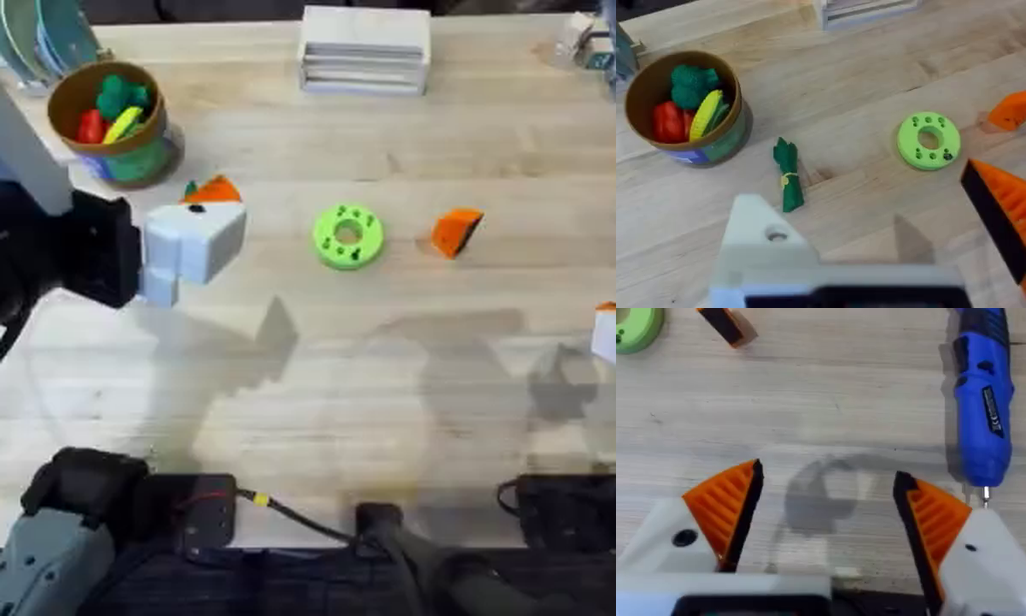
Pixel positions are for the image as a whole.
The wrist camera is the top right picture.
Measured from the camera, the dark green vegetable at [788, 175] is 42.1 cm away.
Straight-line distance, the spot at pixel [913, 199] to the spot at pixel [870, 180]: 6.5 cm.
The distance between the lens and the spot at pixel [913, 199] is 43.4 cm.
The picture puts the spot at pixel [718, 171] at a depth of 44.8 cm.
Between the dark green vegetable at [788, 175] and the spot at pixel [718, 171], the distance is 10.8 cm.
